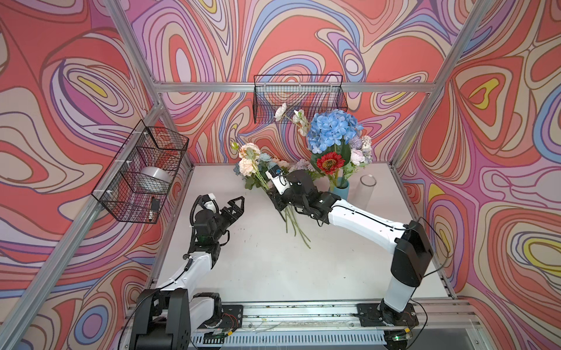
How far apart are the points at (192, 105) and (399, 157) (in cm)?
114.4
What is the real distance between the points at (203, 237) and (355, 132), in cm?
58.1
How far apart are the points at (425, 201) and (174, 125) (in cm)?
128.0
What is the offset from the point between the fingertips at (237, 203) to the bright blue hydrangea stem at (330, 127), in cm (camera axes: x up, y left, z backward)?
25.4, -33.0, 18.4
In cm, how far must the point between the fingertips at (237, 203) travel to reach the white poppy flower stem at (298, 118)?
40.5
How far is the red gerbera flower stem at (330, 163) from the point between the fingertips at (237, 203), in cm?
39.4
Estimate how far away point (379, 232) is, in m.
0.50
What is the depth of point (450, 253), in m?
0.86
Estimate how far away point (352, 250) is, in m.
0.91
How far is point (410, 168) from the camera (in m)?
1.15
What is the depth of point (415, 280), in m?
0.47
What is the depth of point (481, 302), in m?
0.73
